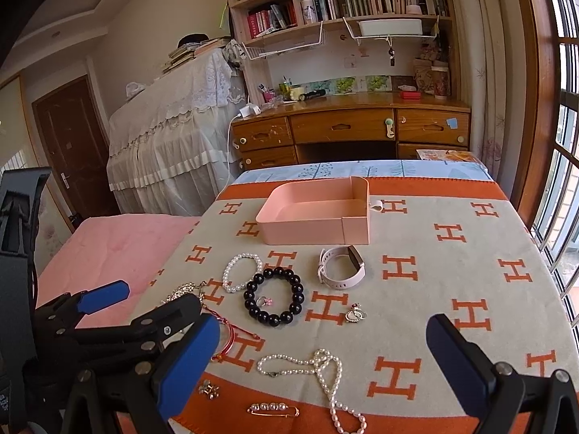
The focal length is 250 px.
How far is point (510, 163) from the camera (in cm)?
75.1
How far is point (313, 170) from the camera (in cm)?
60.2
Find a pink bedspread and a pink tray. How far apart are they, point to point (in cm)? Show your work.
Pink bedspread: at (128, 246), depth: about 74.8 cm
Pink tray: at (323, 210), depth: about 44.8 cm
Gap in the image plane: about 76.7 cm
Depth gap = 74.8 - 44.8 = 30.0 cm
Distance = sqrt(gap in the image plane^2 + depth gap^2) = sqrt(76.7^2 + 30.0^2) = 82.4 cm
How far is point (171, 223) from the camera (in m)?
0.812
